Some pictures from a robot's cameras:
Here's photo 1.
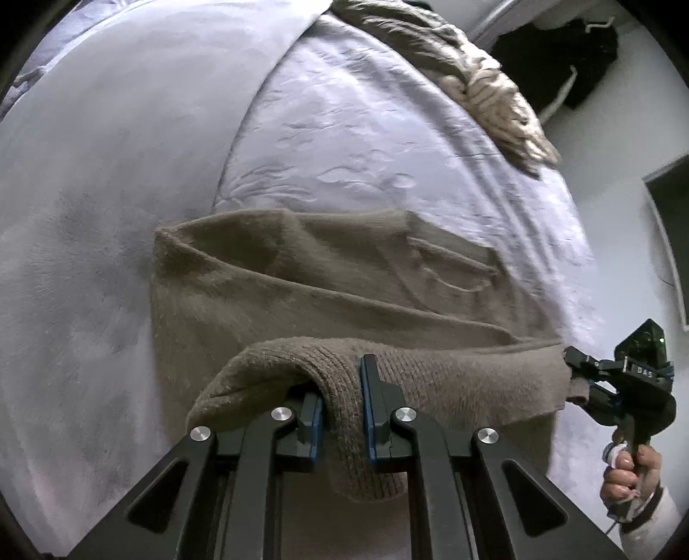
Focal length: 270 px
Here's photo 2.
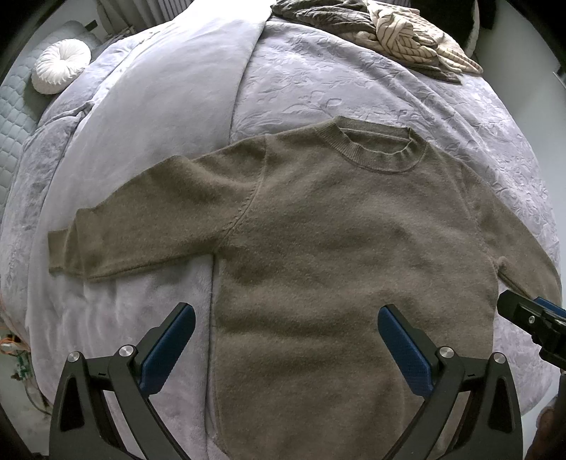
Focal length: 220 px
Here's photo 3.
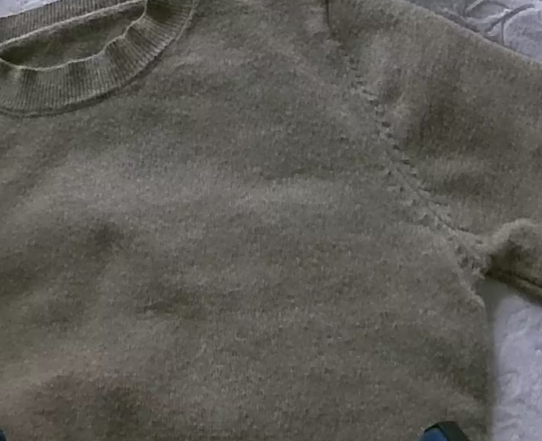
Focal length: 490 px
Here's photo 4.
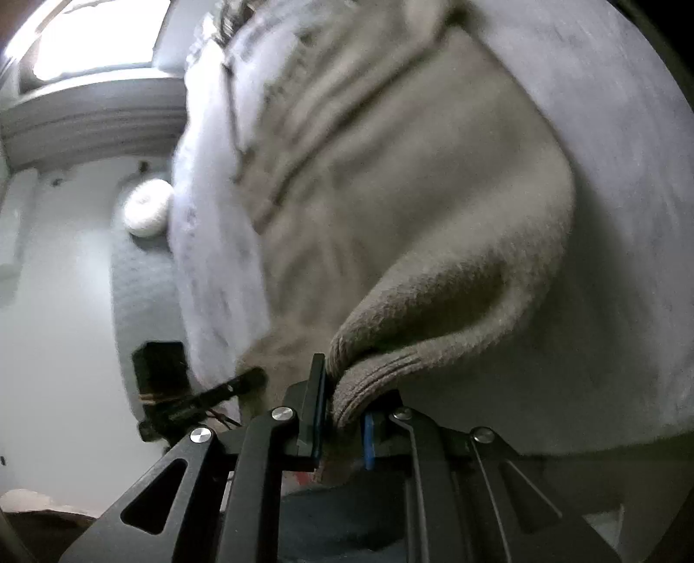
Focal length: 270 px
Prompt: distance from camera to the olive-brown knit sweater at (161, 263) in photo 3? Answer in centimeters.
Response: 22.7 cm or so.

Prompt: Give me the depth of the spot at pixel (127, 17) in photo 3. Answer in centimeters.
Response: Around 26.5 cm.

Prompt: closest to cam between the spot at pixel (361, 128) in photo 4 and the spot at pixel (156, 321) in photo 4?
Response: The spot at pixel (361, 128) in photo 4 is closer to the camera.

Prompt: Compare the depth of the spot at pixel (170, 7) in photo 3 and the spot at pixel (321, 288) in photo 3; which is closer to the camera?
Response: The spot at pixel (321, 288) in photo 3 is closer to the camera.

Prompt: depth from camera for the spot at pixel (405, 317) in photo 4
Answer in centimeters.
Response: Somewhere near 10.2 cm.

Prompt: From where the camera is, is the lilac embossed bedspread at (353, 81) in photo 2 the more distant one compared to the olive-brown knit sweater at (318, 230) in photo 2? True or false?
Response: true

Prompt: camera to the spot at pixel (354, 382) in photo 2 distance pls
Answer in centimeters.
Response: About 18.1 cm from the camera.

